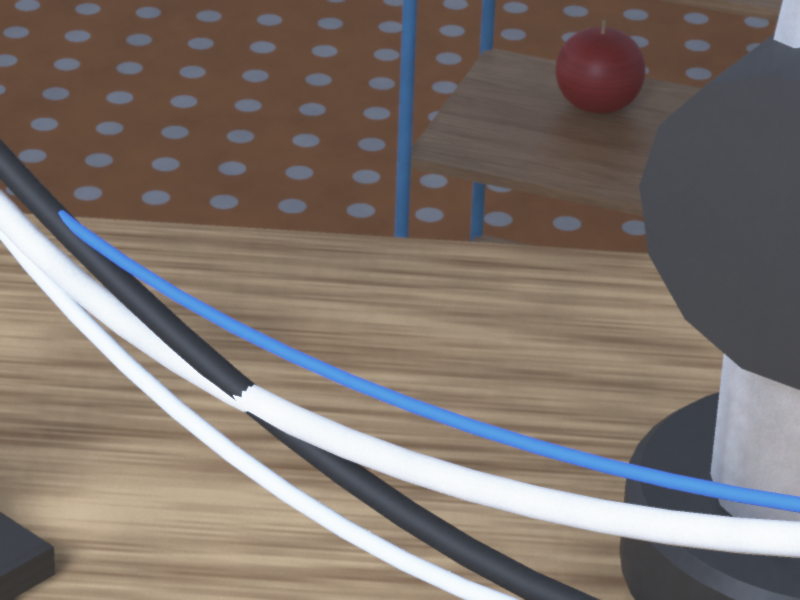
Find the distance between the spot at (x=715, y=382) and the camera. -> Roughly 98 centimetres.
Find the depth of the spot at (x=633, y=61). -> Close to 185 centimetres.
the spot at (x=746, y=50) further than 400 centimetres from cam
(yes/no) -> No
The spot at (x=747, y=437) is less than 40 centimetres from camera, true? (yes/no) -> No
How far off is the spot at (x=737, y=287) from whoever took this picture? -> The depth is 79 centimetres.
